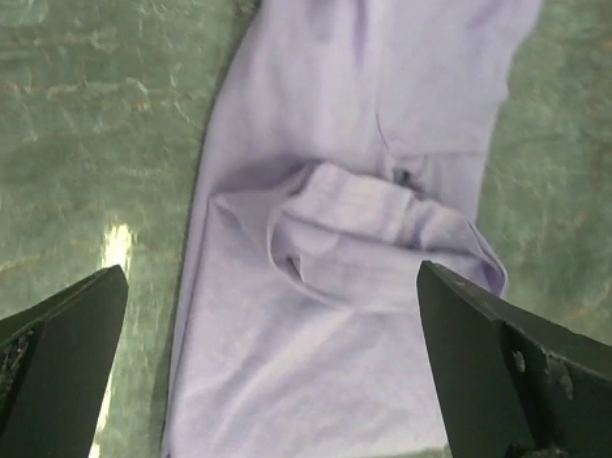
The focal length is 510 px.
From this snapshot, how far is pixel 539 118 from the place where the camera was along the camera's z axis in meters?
0.459

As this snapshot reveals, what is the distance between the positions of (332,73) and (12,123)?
179 mm

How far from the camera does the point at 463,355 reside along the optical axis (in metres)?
0.117

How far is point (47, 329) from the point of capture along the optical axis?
0.097 m

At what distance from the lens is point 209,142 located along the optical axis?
0.902ft

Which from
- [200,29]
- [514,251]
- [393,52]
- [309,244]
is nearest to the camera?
[200,29]

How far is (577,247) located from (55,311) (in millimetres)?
537

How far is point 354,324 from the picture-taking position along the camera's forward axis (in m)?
0.349

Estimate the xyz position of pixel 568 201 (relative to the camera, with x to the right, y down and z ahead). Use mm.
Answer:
(252, -27, 506)

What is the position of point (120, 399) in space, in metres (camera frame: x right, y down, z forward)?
(-0.100, 0.092, 0.272)

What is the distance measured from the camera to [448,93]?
0.382 metres

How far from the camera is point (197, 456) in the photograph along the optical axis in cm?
28.2

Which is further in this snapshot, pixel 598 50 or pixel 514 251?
pixel 598 50

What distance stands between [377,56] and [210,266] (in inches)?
6.75

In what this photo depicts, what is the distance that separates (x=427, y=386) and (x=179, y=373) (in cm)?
18.6

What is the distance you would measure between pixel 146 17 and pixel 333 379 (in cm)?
24.2

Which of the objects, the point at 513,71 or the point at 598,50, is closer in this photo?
the point at 513,71

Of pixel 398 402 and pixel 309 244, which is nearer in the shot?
pixel 309 244

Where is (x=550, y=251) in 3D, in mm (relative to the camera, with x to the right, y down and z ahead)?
(232, 21, 500)

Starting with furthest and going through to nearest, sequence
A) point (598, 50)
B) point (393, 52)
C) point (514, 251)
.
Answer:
point (598, 50)
point (514, 251)
point (393, 52)

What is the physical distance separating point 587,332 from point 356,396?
0.351 meters

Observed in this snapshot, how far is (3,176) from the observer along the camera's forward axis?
0.730 ft

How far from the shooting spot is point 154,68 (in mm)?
255
